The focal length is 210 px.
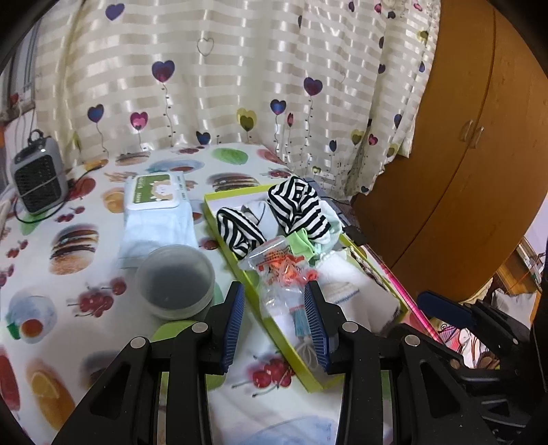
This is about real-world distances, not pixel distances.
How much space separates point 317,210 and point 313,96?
1.778 ft

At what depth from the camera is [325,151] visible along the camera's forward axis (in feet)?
2.42

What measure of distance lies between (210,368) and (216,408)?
12.4cm

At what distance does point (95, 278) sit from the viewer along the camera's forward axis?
18.2cm

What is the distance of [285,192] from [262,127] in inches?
16.17

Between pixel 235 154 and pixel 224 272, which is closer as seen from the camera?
pixel 224 272

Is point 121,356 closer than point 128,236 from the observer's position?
Yes

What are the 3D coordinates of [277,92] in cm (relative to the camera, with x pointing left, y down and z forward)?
(-1.0, -38.5, 48.9)

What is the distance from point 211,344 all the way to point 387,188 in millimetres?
1012

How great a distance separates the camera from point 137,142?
423 millimetres

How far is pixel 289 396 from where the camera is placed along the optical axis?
15.1 centimetres

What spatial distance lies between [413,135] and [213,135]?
812mm

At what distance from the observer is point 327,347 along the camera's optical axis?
0.07m

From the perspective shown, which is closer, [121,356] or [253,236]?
[121,356]

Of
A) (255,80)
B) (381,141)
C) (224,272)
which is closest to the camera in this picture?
(224,272)

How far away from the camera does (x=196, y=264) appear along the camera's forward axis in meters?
0.17

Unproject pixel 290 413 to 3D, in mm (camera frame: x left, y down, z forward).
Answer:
(-16, 163, 138)

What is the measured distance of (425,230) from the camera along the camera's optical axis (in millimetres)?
752

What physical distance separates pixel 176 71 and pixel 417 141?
3.026ft

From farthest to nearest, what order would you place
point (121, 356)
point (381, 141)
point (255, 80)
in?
point (381, 141)
point (255, 80)
point (121, 356)

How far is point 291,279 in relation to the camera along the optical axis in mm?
197

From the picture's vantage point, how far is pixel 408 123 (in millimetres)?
664

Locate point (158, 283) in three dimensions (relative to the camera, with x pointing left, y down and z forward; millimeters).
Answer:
(93, 41, 148)
